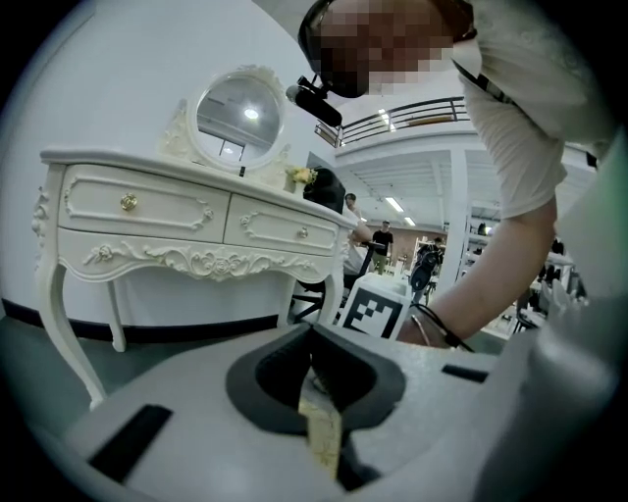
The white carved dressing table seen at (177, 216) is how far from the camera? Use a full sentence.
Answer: The estimated depth of the white carved dressing table seen at (177, 216) from the camera is 23.5 centimetres.
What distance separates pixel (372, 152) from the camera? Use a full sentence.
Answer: Looking through the camera, pixel (372, 152) is about 242.4 centimetres away.
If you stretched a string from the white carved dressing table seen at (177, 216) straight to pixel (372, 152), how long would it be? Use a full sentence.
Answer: The vector from the white carved dressing table seen at (177, 216) to pixel (372, 152) has a length of 319.9 centimetres.
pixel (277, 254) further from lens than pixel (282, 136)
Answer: no
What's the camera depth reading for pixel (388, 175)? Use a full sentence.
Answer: Pixel (388, 175) has a depth from the camera of 317.8 centimetres.
